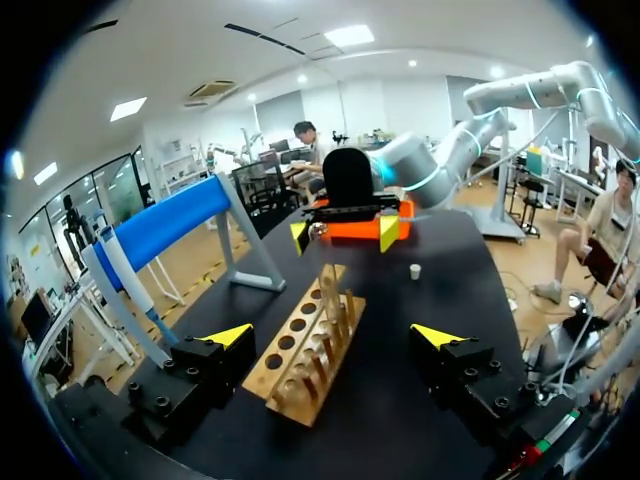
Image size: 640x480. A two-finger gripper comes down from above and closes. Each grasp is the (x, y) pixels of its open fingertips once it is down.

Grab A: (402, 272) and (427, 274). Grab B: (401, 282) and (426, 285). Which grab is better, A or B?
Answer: A

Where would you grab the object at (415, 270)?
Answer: [[399, 275], [429, 274]]

